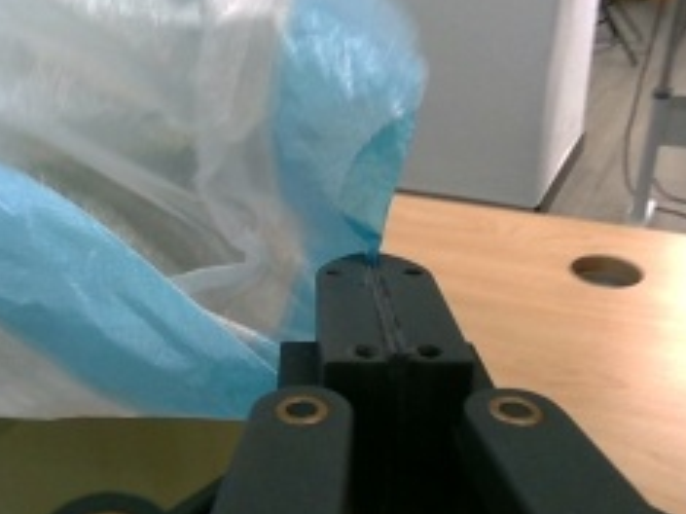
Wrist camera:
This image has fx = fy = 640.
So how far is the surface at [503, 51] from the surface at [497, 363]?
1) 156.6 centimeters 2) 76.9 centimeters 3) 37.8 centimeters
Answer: 1
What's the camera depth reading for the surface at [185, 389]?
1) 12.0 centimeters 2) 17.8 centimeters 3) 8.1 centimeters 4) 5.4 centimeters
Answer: 1
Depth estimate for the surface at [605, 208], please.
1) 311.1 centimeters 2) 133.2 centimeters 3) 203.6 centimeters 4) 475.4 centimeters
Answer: 3
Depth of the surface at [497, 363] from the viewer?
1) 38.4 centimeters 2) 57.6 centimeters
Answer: 1
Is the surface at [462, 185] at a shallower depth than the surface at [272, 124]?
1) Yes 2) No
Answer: 2
